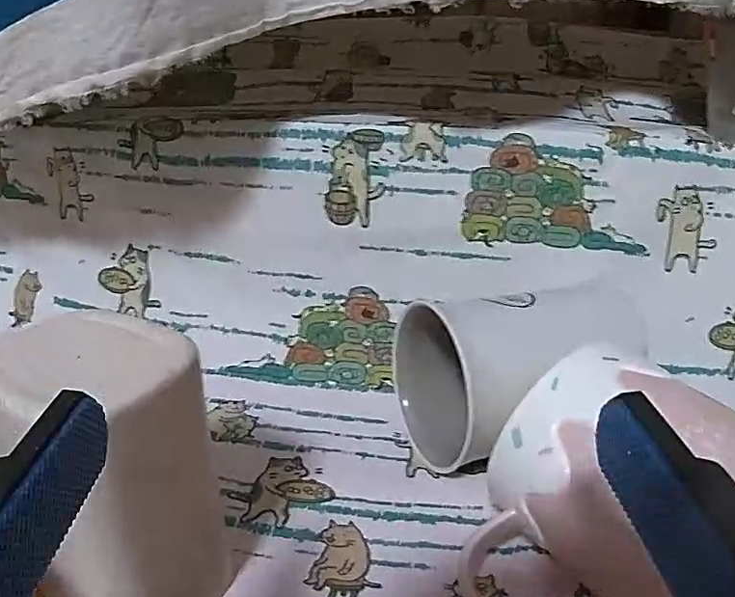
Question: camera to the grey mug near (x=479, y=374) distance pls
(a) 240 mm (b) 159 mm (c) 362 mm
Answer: (a) 240 mm

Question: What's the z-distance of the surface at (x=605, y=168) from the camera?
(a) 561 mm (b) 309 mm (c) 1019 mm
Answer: (b) 309 mm

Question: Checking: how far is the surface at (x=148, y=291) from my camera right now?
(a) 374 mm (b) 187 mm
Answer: (a) 374 mm

